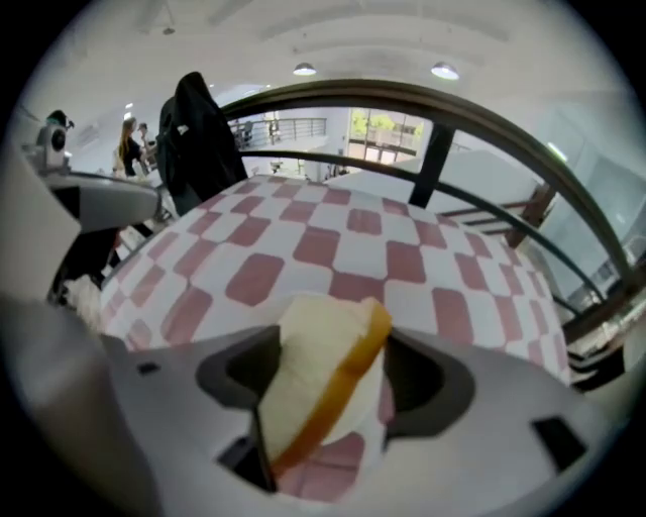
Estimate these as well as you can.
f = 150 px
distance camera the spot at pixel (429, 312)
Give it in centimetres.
16.3 centimetres.
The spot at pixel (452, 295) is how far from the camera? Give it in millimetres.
178 millimetres.
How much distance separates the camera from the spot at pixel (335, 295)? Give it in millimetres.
180 millimetres.
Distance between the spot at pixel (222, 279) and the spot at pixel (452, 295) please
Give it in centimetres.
32.8 centimetres.
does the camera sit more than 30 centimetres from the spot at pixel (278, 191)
Yes.
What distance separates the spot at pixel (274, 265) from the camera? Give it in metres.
0.207 metres.
